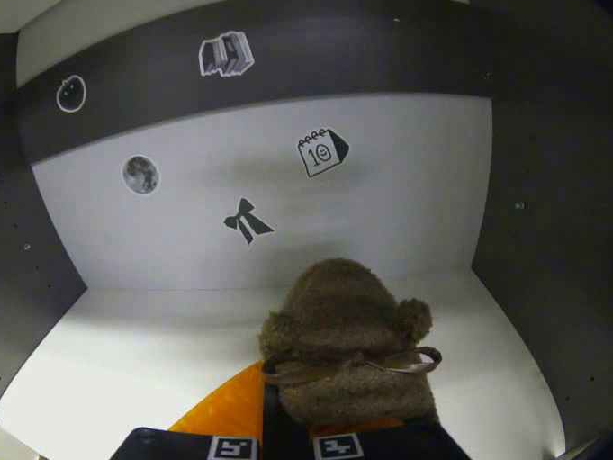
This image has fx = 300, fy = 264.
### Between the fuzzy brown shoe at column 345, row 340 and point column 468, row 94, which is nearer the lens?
the fuzzy brown shoe at column 345, row 340

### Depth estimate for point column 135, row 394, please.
6.7 inches

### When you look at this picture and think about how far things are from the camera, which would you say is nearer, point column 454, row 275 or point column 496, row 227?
point column 496, row 227

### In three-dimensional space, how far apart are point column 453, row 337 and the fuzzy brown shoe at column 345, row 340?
6.2 inches

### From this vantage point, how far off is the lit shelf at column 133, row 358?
8.2 inches

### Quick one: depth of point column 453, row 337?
8.3 inches

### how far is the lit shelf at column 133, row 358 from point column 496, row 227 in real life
14.6 inches

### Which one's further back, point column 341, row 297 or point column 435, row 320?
point column 435, row 320

